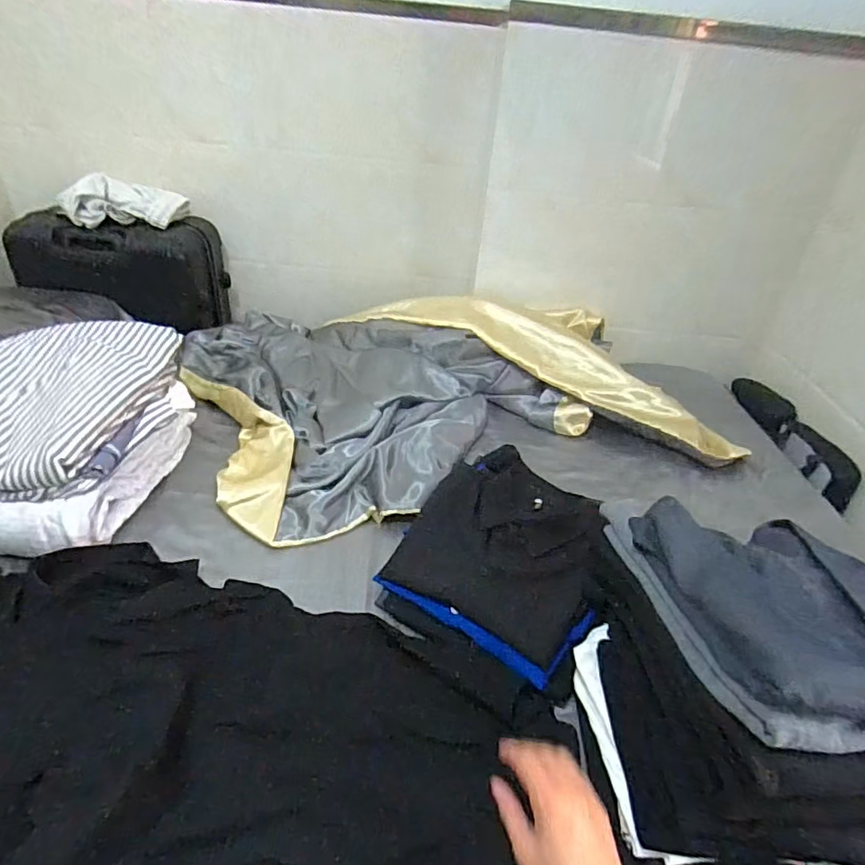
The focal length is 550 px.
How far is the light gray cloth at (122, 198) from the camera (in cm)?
133.2
